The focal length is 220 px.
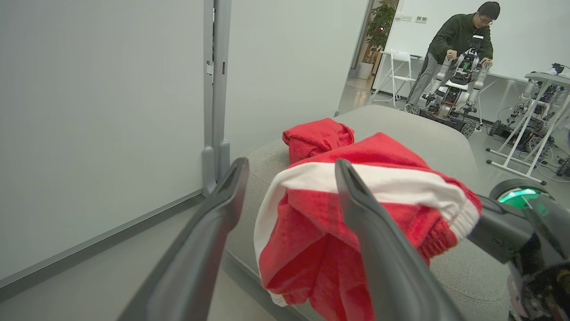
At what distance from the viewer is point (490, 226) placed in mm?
117

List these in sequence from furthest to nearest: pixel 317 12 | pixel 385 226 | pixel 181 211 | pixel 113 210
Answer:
pixel 317 12
pixel 181 211
pixel 113 210
pixel 385 226

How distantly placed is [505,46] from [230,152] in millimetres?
3685

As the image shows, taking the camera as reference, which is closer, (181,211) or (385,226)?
(385,226)

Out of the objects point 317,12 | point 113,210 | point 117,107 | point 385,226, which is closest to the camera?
point 385,226

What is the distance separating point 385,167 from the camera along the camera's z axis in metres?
0.122

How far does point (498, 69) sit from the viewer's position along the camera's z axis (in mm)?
2677

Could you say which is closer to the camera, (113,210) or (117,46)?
(117,46)

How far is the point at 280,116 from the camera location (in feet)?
3.211

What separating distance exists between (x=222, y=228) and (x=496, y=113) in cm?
385.3

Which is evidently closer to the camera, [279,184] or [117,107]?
[279,184]

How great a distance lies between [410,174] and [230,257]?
2.026 feet

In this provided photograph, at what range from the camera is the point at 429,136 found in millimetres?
754

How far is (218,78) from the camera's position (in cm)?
64.9

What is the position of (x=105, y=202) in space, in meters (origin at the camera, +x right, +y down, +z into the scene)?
(-0.441, 0.123, 0.513)

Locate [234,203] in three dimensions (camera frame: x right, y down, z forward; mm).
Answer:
(-19, 19, 82)

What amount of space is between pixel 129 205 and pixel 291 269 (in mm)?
612

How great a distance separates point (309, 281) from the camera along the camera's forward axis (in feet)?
0.430

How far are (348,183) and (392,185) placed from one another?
0.121 ft

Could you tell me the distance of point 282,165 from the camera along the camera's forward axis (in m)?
0.462

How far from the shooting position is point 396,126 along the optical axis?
2.591 feet

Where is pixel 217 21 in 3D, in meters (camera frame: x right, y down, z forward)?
(-0.184, -0.350, 0.576)

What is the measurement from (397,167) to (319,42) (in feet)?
3.344
